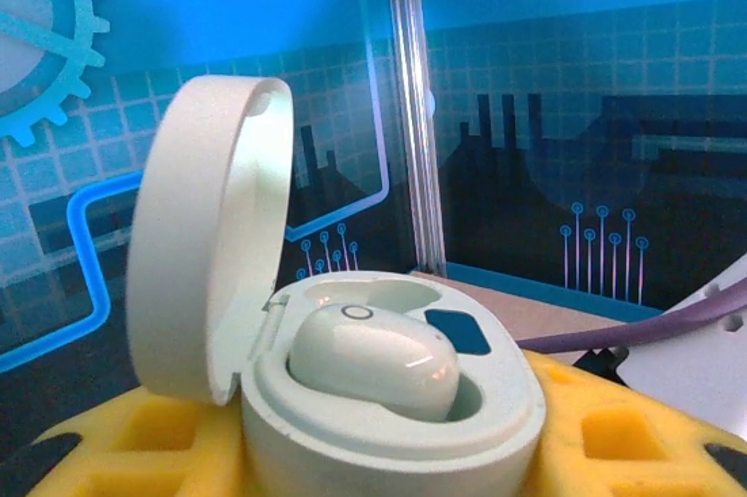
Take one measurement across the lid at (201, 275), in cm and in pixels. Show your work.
Actual size ≈ 3.5 cm
Edges: (185, 397), (229, 77)
Apparent size = √((229 − 185)² + (397 − 77)²) = 323 px
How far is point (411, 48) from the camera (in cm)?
86.2
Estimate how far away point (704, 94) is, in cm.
62.7
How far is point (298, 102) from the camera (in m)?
0.741
